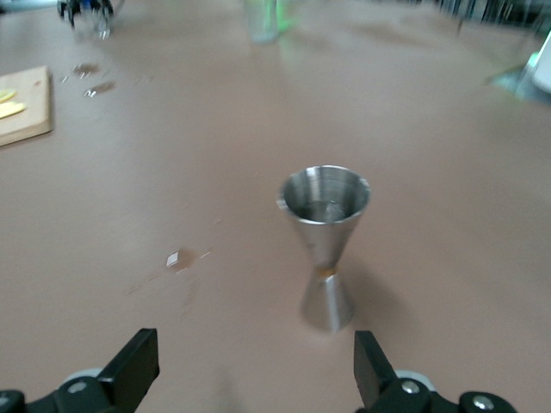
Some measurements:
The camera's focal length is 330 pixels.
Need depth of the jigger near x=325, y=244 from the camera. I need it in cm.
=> That's 21.5 cm.
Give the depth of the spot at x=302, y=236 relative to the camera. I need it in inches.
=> It's roughly 8.6 in from the lens.
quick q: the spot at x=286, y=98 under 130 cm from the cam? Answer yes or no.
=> yes
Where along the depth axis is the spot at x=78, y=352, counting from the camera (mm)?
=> About 242 mm.
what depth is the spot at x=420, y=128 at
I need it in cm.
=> 43.1 cm or so.
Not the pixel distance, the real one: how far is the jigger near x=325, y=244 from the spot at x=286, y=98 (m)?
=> 0.384 m or so.
